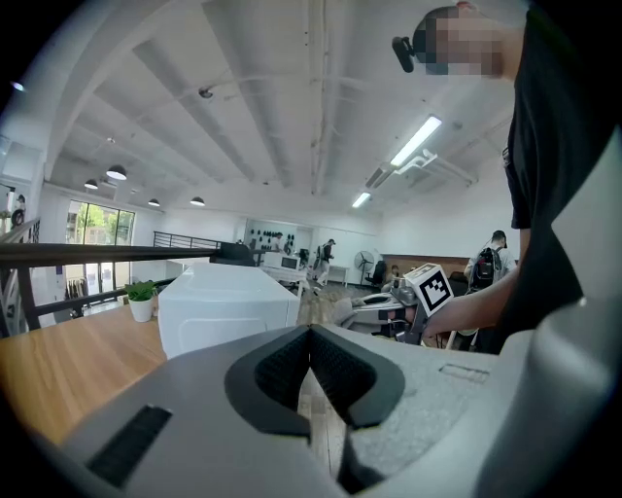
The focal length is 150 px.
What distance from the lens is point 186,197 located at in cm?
512.6

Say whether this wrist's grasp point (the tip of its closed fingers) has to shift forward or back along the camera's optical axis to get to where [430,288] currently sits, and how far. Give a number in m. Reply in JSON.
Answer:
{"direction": "forward", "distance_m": 0.088}

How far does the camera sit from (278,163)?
3970 mm

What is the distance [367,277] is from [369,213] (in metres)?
2.401

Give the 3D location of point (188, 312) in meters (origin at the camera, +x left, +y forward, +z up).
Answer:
(0.233, 0.219, -0.120)

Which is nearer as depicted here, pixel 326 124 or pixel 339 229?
pixel 326 124

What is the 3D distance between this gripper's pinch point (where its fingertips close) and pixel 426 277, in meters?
0.205

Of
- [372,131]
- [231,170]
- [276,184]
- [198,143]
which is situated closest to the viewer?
[372,131]

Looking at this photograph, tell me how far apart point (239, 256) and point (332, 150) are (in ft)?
10.249

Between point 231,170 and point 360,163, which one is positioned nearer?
point 360,163

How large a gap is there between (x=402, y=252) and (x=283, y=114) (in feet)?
14.915

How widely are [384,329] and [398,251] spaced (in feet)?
15.155

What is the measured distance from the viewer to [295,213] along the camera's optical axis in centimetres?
539.2

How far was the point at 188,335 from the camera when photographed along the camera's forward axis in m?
0.216

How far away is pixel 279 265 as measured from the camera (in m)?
2.441

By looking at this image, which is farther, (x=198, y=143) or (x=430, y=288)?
(x=198, y=143)

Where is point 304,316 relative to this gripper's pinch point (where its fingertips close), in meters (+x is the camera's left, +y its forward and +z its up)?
(0.109, 2.386, -1.145)

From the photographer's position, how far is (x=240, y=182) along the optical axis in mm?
5317

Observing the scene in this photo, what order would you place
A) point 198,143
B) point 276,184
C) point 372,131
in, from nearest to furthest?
point 372,131 < point 198,143 < point 276,184

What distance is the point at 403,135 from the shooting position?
2002mm

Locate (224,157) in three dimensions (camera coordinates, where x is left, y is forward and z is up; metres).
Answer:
(2.638, 3.720, 2.878)

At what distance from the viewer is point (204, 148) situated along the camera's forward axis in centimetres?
320.6

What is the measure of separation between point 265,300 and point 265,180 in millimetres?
5766

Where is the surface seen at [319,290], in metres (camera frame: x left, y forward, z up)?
(-0.267, 4.272, -1.207)

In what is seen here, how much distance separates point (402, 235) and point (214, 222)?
272.83 inches

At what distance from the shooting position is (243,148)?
11.115 ft

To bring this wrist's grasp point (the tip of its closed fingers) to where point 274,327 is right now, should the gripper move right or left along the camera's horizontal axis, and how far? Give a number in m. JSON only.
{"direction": "left", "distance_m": 0.092}
